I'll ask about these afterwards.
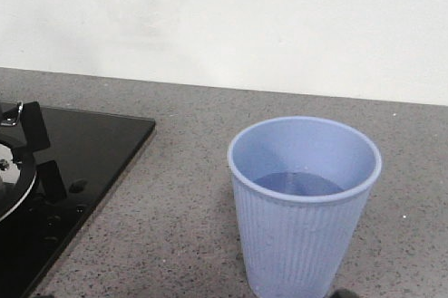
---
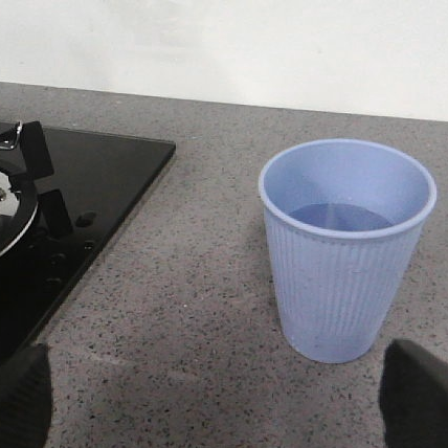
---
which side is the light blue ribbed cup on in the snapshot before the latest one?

Right

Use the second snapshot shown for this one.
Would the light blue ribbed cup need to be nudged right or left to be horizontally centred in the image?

Left

